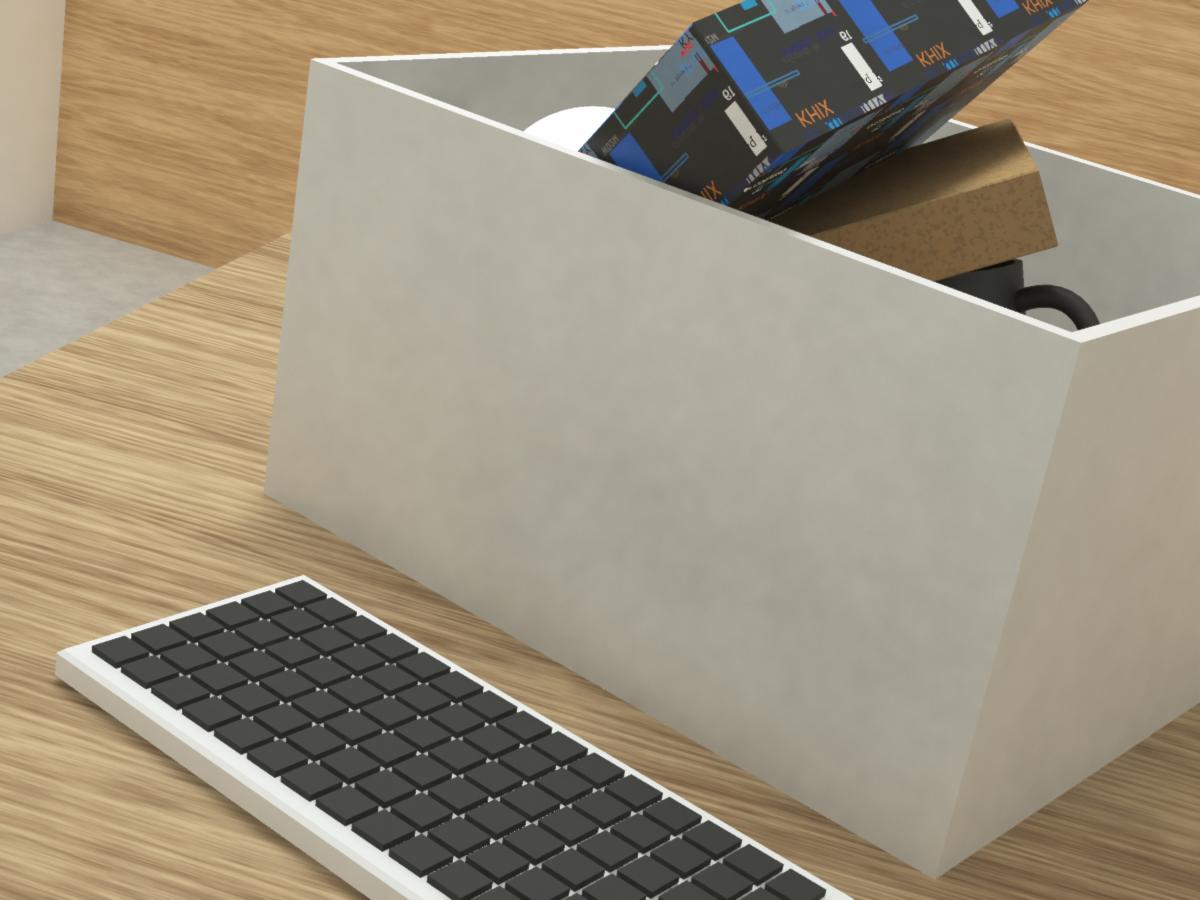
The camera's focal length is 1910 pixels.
What's the as-the-crow-flies distance from pixel [1039, 458] to the keyboard at pixel [408, 761] (mm)?
Answer:
258 millimetres
distance from pixel [888, 158] to the box at pixel [811, 92] (mm)?
Answer:
195 millimetres
distance pixel [89, 454] and pixel [765, 770]
I need it in mm.
Answer:
398 millimetres
Depth of the box at pixel [811, 92] from the viewer (mm)?
Answer:
741 millimetres
